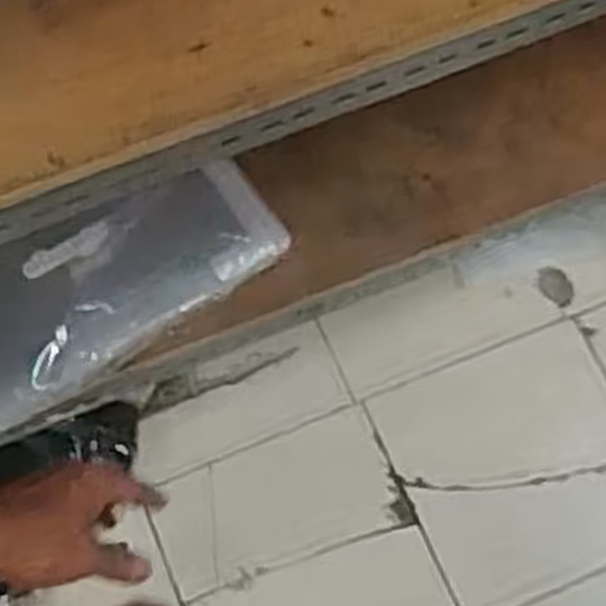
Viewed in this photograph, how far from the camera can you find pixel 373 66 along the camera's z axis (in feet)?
2.08

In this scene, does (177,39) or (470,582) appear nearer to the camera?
(177,39)

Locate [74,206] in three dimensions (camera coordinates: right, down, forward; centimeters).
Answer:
(-13.8, -5.8, 62.8)

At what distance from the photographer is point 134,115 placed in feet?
1.99

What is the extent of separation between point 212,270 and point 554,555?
608 mm

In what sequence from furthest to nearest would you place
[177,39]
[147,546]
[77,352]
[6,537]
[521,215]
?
1. [147,546]
2. [521,215]
3. [77,352]
4. [177,39]
5. [6,537]

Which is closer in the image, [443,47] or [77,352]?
[443,47]

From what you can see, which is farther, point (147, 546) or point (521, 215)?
point (147, 546)

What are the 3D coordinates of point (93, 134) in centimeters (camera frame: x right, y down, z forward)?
(-12.1, -9.8, 60.2)

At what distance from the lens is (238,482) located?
1288 millimetres

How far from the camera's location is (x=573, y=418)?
1.34 m

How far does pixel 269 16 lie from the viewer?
632 mm

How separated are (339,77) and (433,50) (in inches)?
2.57

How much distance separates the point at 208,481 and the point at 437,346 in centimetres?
33.7

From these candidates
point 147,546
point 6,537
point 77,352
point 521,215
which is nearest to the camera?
point 6,537

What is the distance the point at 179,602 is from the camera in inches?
48.30

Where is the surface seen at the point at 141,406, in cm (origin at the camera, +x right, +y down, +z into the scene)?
(-20.1, 12.8, 130.5)

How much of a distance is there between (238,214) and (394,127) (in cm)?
19.5

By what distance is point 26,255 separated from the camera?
0.93m

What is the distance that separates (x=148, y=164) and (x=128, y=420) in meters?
0.68

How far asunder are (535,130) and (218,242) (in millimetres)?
343

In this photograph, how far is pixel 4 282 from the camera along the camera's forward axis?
3.051 feet

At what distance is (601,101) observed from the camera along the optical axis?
107.2cm
